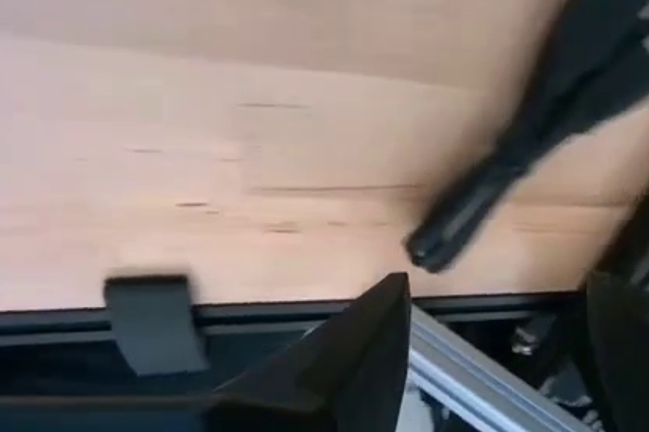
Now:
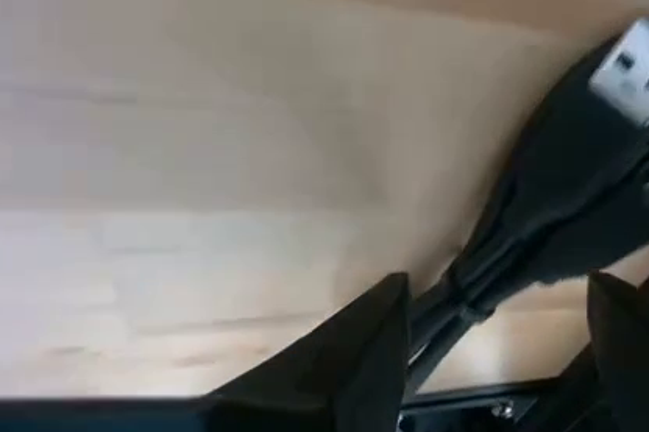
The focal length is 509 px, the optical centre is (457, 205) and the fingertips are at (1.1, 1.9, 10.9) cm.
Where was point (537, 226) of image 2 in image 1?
[572, 81]
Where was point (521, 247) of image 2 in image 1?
[557, 103]
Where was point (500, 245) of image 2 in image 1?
[540, 103]
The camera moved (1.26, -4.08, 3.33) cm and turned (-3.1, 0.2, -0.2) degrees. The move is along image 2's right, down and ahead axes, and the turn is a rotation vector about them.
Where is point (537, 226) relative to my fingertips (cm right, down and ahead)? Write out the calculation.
Match in image 1: (572, 81)
Lens distortion: small
Corrected for the turn = (572, 81) rotated by (3.1, -0.2, 0.2) degrees = (572, 52)
Parallax in y = 52 - 226 = -174 px
Pixels from centre = 52 - 205 = -153 px
Depth = (focal length * move down - pixels from centre * move ahead) / parallax = (509 * (-4.08) - (-153) * 3.33) / (-174) = (-2076.72 - (-509.49)) / (-174) = -1567.23 / (-174) = 9.0 cm
Right of the camera = (x - centre x) * depth / focal length = (537 - 457) * 9.0 / 509 = 1.4 cm
Down from the camera = (y - centre y) * depth / focal length = (226 - 205) * 9.0 / 509 = 0.4 cm
Offset = (right, down, depth) - fingertips = (1.4, 0.4, 9.0) - (1.1, 1.9, 10.9) = (0.3, -1.5, -1.9) cm
Between the fingers? no
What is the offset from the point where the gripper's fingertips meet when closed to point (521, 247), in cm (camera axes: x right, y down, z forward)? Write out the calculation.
Match in image 1: (557, 103)
Lens distortion: small
Corrected for the turn = (557, 103) rotated by (3.1, -0.2, 0.2) degrees = (557, 74)
Parallax in y = 74 - 247 = -173 px
Pixels from centre = 74 - 205 = -131 px
Depth = (focal length * move down - pixels from centre * move ahead) / parallax = (509 * (-4.08) - (-131) * 3.33) / (-173) = (-2076.72 - (-436.23)) / (-173) = -1640.49 / (-173) = 9.5 cm
Right of the camera = (x - centre x) * depth / focal length = (521 - 457) * 9.5 / 509 = 1.2 cm
Down from the camera = (y - centre y) * depth / focal length = (247 - 205) * 9.5 / 509 = 0.8 cm
Offset = (right, down, depth) - fingertips = (1.2, 0.8, 9.5) - (1.1, 1.9, 10.9) = (0.1, -1.1, -1.4) cm
Between the fingers? maybe
